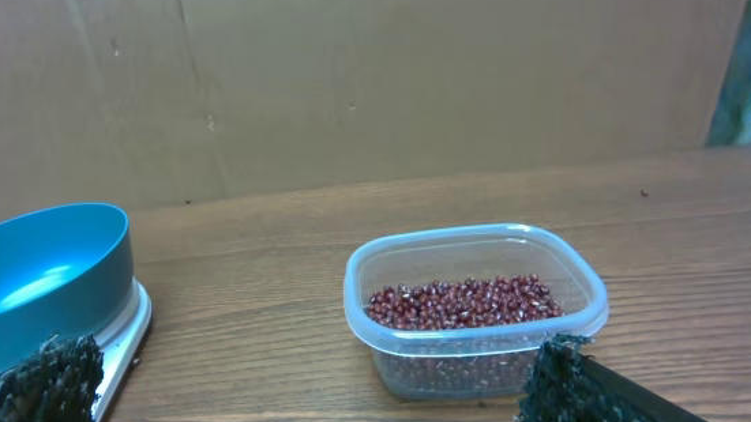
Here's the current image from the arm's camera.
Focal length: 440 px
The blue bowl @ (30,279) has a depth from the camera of 40.9 centimetres.
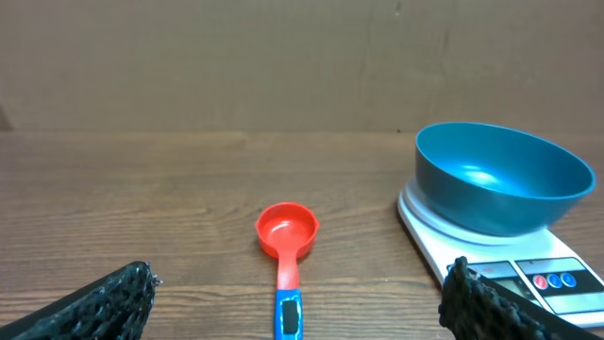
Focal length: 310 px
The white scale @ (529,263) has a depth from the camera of 30.2 centimetres.
